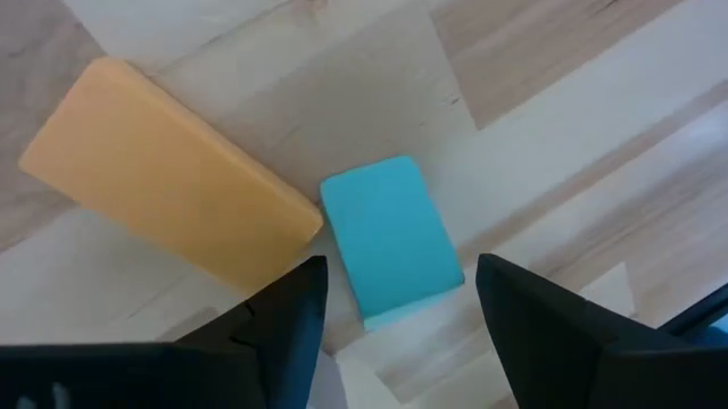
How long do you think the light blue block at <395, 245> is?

Roughly 1.6 inches.

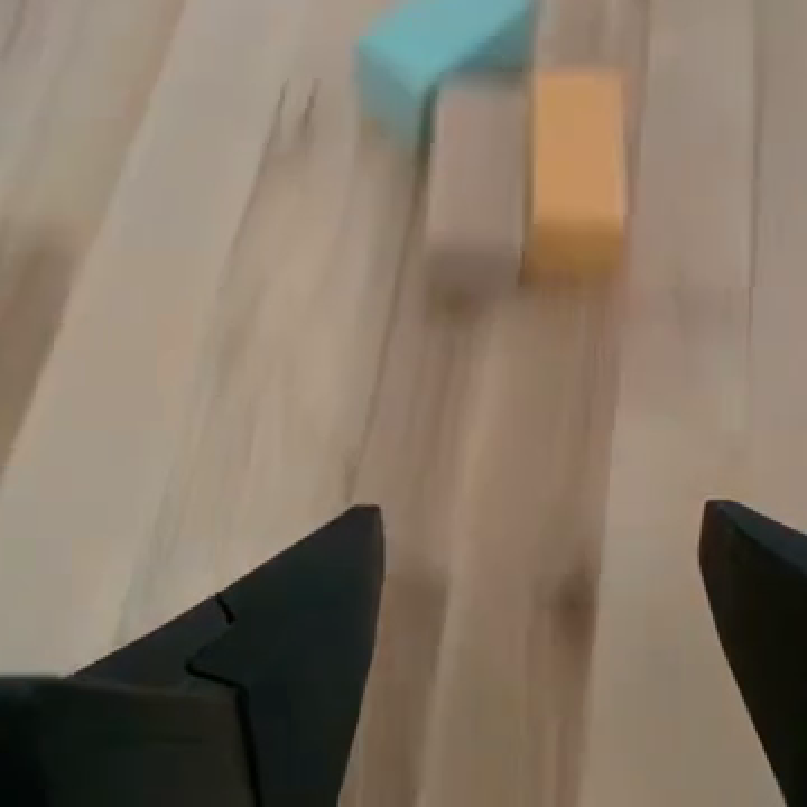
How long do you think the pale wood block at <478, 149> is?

Roughly 2.8 inches.

